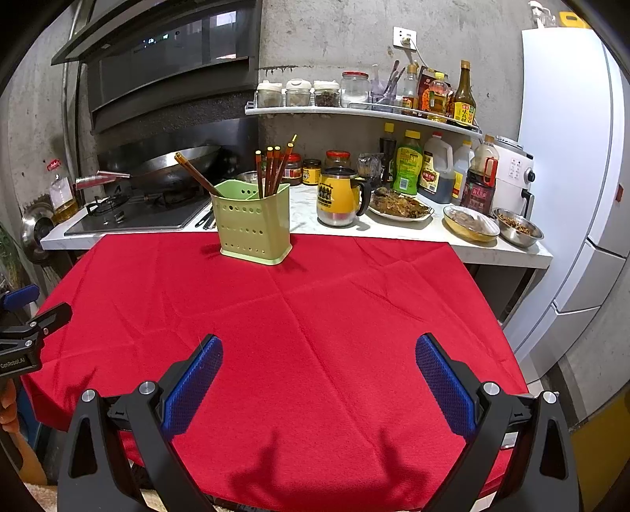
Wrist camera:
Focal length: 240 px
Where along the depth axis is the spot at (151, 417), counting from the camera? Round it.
5 cm
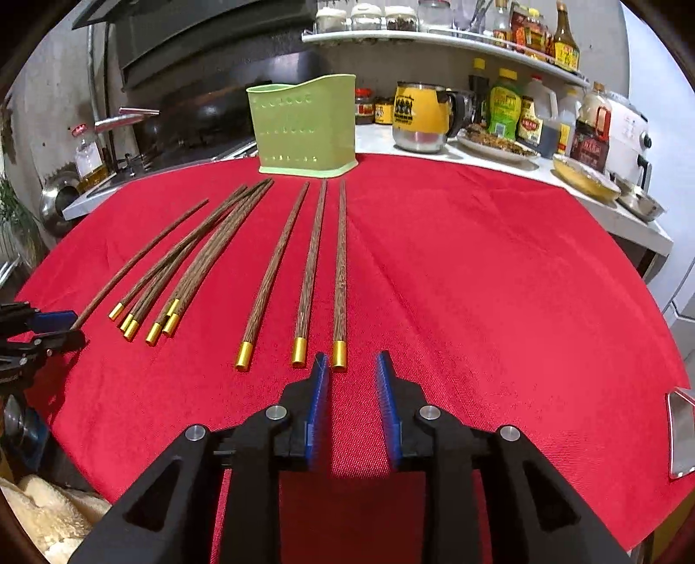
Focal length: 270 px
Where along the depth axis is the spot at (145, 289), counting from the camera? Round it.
18 cm
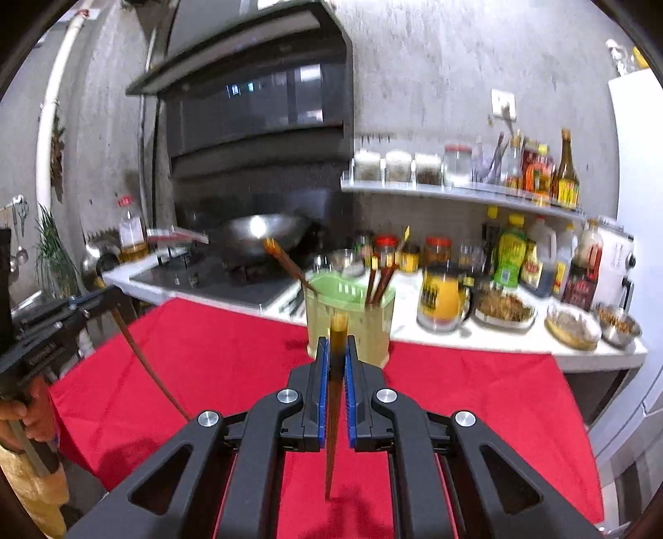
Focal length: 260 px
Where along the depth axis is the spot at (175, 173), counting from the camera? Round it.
100 cm
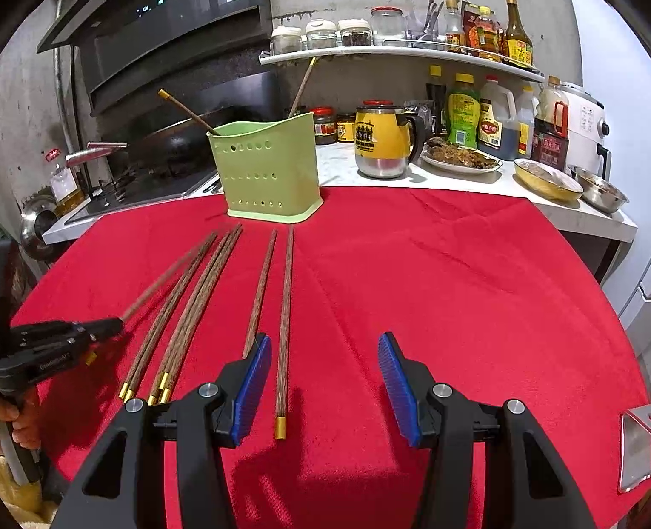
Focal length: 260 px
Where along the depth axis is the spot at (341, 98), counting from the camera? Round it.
69 cm
